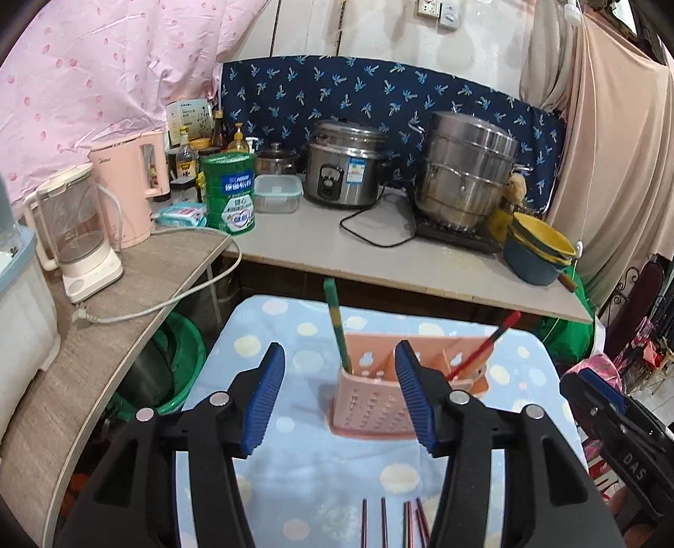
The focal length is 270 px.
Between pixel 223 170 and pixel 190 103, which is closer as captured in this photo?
pixel 223 170

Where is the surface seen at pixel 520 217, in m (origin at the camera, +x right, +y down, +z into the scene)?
(0.570, -0.175, 0.673)

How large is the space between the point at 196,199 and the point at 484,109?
3.489 feet

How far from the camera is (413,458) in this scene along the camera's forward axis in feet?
0.920

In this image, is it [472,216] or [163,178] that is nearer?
[163,178]

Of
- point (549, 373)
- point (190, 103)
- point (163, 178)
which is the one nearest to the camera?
point (549, 373)

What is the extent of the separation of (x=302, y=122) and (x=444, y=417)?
1.092m

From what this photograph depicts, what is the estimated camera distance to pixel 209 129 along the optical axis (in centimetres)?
89.2

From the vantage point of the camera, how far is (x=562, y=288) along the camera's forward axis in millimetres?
646

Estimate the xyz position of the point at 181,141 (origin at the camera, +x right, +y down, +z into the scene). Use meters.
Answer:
(-0.493, -0.419, 0.664)

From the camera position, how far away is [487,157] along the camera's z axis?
558 mm

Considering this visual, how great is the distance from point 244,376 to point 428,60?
120.3cm

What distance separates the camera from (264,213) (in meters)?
0.727

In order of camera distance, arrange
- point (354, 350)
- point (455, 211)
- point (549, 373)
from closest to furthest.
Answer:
point (354, 350) < point (549, 373) < point (455, 211)

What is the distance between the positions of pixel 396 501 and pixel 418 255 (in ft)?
1.790

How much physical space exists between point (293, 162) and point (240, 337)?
70.6cm

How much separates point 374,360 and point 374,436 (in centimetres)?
11.4

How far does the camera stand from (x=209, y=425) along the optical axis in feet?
0.201

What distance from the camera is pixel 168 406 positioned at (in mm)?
418

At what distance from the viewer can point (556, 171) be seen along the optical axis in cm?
74.4

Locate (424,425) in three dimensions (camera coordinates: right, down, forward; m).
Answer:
(0.028, 0.048, 0.072)

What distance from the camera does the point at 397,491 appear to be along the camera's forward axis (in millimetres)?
242

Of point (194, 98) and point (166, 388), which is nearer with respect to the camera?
point (166, 388)
